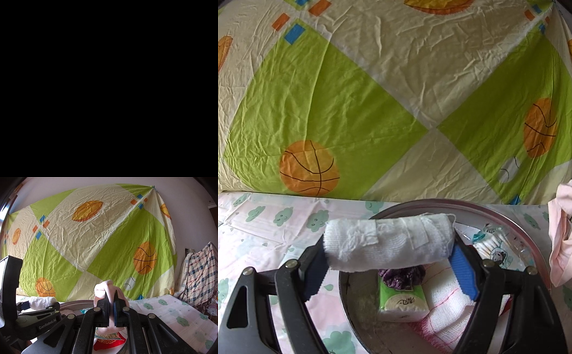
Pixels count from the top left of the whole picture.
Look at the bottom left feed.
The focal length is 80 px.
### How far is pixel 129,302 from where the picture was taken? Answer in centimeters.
38.7 cm

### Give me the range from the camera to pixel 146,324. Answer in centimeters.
6.4 cm

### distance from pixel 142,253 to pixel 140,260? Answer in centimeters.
3.9 cm

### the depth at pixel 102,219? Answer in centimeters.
32.6 cm

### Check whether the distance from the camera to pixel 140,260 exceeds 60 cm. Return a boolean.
false

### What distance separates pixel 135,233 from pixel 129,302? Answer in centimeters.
34.0 cm

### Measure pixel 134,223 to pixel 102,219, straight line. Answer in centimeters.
15.2 cm

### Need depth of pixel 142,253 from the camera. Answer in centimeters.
37.7 cm

